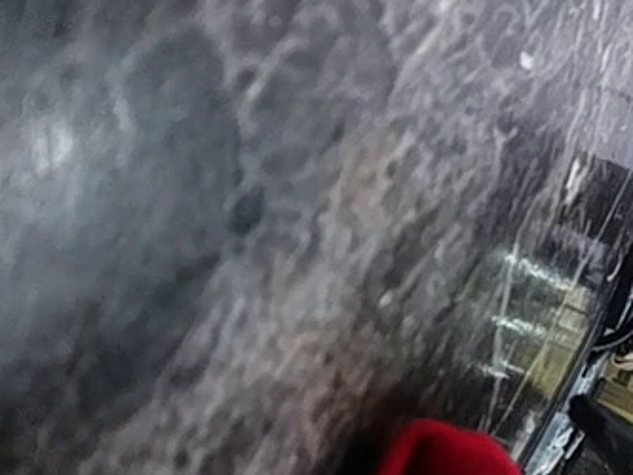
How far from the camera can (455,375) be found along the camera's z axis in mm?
102

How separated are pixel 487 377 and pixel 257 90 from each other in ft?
0.336

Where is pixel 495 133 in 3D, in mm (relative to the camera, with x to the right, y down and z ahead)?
(21, -12, 74)

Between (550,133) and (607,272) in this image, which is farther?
(607,272)

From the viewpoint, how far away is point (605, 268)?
0.871ft

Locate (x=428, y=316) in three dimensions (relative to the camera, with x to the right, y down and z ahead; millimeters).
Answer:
(14, 10, 78)

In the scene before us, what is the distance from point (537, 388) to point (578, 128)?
11.7 centimetres

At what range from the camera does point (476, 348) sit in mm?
106

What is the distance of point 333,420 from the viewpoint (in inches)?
2.53

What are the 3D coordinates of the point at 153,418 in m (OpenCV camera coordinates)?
(-0.010, 0.011, 0.039)

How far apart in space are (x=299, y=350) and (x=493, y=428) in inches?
4.82

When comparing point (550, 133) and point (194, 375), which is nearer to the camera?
point (194, 375)

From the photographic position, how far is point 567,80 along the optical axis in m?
0.095

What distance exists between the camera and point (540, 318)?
6.19 inches

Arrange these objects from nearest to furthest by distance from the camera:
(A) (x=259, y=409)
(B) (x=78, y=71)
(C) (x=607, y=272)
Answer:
(B) (x=78, y=71), (A) (x=259, y=409), (C) (x=607, y=272)

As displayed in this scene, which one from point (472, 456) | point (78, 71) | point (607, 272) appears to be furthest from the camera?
point (607, 272)

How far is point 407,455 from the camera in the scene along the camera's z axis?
0.076 metres

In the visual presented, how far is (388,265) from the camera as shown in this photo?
0.204 ft

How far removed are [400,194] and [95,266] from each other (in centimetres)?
3.3

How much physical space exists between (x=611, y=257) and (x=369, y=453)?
0.240 m

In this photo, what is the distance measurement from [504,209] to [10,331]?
7.5cm

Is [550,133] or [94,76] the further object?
[550,133]

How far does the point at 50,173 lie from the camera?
0.089ft
